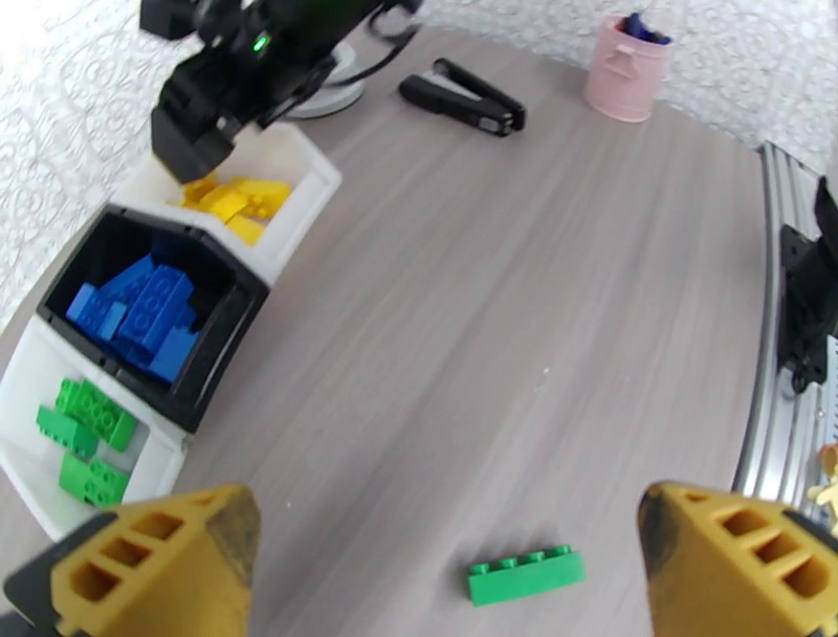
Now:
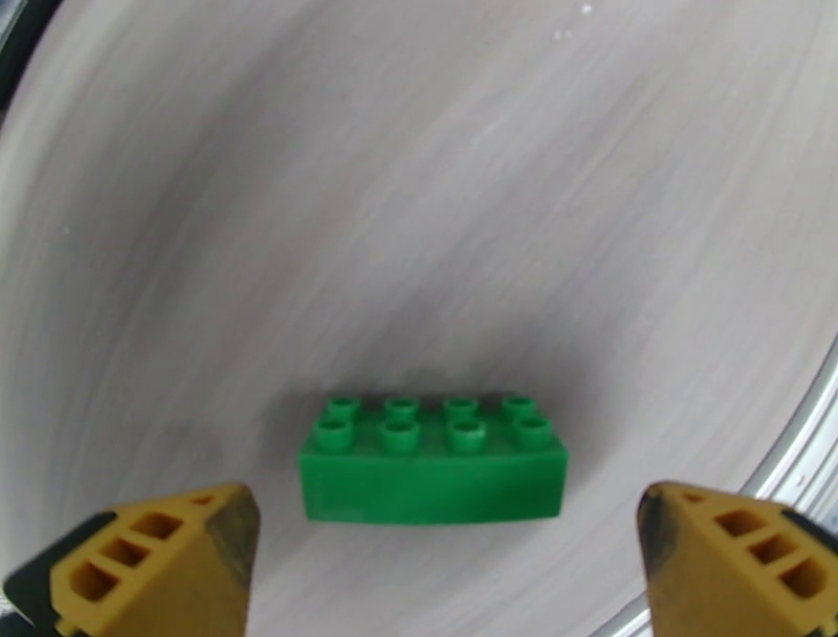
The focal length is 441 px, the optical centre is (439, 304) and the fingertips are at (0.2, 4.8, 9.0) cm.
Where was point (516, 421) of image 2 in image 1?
[558, 550]
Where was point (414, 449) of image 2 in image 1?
[517, 564]
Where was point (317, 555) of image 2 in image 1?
out of view
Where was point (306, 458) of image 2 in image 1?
[470, 578]
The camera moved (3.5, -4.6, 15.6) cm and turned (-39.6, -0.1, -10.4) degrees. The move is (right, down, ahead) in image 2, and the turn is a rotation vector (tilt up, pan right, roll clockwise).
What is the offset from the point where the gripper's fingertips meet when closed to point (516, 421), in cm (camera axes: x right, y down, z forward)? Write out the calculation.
In image 1: (558, 550)
Lens distortion: too large to triangulate
Estimated depth ≈ 10.3 cm
Right of the camera = (x − centre x) × depth / focal length = (516 − 439) × 10.3 / 441 = 1.8 cm
Down from the camera = (y − centre y) × depth / focal length = (421 − 304) × 10.3 / 441 = 2.7 cm
Offset = (right, down, depth) − fingertips = (1.8, 2.7, 10.3) − (0.2, 4.8, 9.0) = (1.6, -2.1, 1.3) cm
Would the fingertips close on that exact spot? no
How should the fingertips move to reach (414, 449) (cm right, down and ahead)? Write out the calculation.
In image 1: (517, 564)
Lens distortion: too large to triangulate
Estimated depth ≈ 9.7 cm
Right of the camera = (x − centre x) × depth / focal length = (414 − 439) × 9.7 / 441 = -0.5 cm
Down from the camera = (y − centre y) × depth / focal length = (449 − 304) × 9.7 / 441 = 3.2 cm
Offset = (right, down, depth) − fingertips = (-0.5, 3.2, 9.7) − (0.2, 4.8, 9.0) = (-0.7, -1.6, 0.7) cm
Would the fingertips close on that exact spot? maybe
